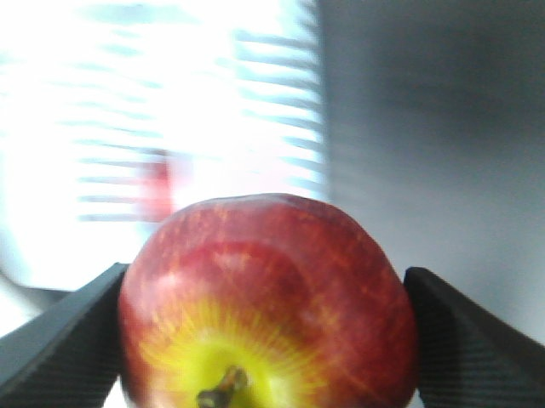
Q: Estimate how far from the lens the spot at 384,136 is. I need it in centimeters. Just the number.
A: 26.2
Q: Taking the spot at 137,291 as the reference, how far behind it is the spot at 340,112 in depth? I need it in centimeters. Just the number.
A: 15.9
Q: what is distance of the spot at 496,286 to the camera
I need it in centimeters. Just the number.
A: 28.6
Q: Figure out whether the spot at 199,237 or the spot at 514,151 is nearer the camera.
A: spot at 199,237
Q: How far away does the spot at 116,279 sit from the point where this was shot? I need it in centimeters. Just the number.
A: 10.1
